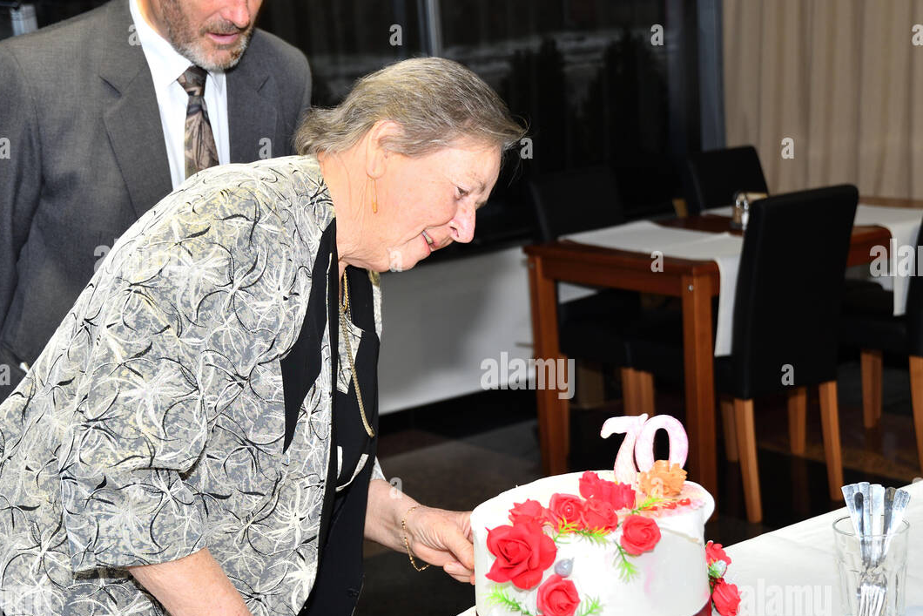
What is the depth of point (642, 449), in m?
1.179
